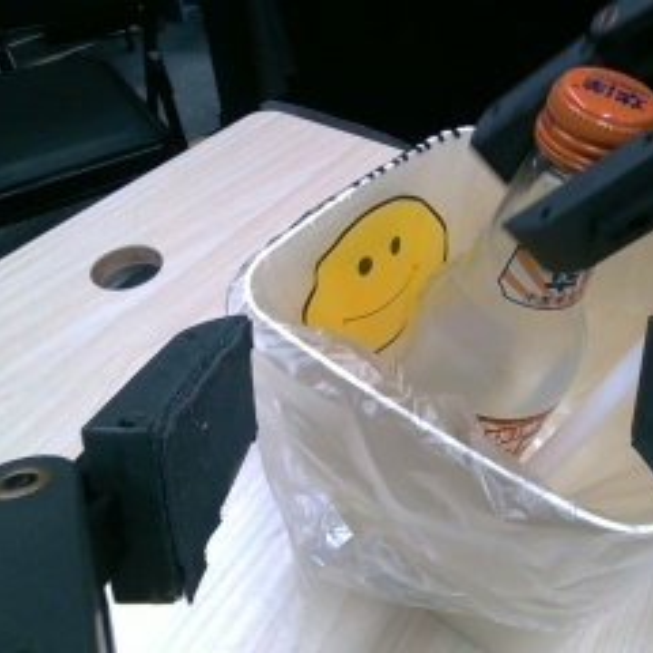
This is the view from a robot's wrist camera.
Turn the picture upside down. Is the bottle seen at 496,346 now to the left or right of the orange cap seen at 602,107? Answer: Right
Would it be wrong to deny that the orange cap seen at 602,107 is to the right of the bottle seen at 496,346, from the camera's perspective? Answer: Yes
If every pixel's x were replaced by width minus x, which side would the smiley tub seen at 428,523 land on, left or right? Answer: Left
To drag a selection box from the center of the orange cap seen at 602,107 to the center of the bottle seen at 496,346 in top-origin pixel coordinates, would the y displacement be positive or negative? Answer: Positive
